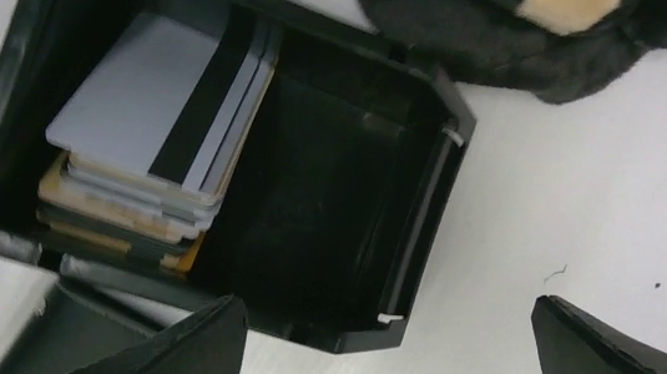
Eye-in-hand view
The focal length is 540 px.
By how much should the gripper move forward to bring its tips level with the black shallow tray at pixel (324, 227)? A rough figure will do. 10 cm
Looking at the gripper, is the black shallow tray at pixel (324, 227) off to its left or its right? left
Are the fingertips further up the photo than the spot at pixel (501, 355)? yes
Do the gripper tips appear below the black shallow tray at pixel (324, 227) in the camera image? yes
